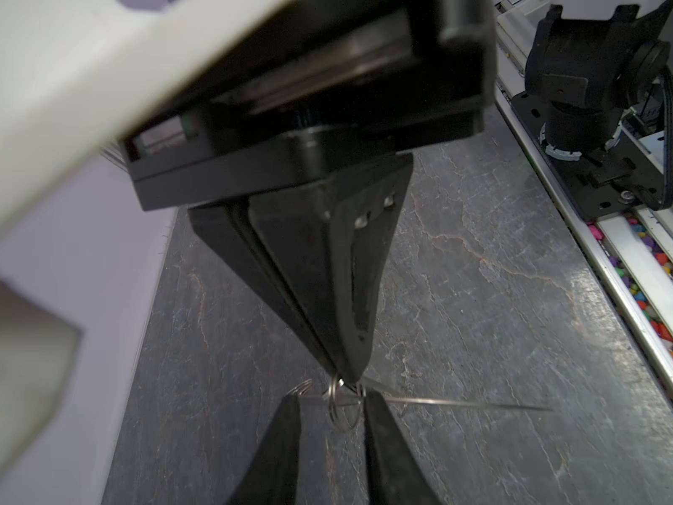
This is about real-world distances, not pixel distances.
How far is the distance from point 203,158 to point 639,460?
1.132ft

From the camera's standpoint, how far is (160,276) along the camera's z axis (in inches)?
24.40

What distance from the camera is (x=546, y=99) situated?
274 millimetres

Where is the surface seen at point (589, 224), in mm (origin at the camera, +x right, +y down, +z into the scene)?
(264, -28, 306)

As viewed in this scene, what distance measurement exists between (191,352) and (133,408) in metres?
0.143

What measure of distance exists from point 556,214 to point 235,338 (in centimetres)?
45.4

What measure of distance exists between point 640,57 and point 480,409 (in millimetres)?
296

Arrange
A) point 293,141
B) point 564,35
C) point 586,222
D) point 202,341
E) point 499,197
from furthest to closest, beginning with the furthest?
point 202,341
point 499,197
point 586,222
point 564,35
point 293,141

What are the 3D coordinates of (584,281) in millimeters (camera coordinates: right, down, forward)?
(238, 26, 282)

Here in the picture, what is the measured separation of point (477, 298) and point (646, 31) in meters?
0.234

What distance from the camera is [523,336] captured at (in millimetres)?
286

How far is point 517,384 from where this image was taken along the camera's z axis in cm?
27.2

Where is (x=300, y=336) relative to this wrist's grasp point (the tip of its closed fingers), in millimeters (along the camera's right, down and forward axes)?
(-8, -24, 1)

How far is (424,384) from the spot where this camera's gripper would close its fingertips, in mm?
245

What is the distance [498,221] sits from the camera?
34.3 centimetres

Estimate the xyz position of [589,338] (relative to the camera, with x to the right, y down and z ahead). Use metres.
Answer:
(0.226, 0.072, 0.264)

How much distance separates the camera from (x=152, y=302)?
59.3cm

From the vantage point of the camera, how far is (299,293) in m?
0.078

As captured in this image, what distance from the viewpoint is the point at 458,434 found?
27.6 centimetres

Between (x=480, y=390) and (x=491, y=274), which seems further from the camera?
(x=491, y=274)

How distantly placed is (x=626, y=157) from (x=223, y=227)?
0.411m

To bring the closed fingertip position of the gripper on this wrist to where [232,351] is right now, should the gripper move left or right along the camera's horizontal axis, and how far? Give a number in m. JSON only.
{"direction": "left", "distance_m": 0.159}

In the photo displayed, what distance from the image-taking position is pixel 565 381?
259mm

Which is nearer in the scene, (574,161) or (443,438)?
(443,438)

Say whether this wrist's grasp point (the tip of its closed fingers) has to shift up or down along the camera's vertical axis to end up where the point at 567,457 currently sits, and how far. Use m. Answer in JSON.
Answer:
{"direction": "down", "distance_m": 0.106}

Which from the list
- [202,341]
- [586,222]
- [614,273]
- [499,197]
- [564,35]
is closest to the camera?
[564,35]
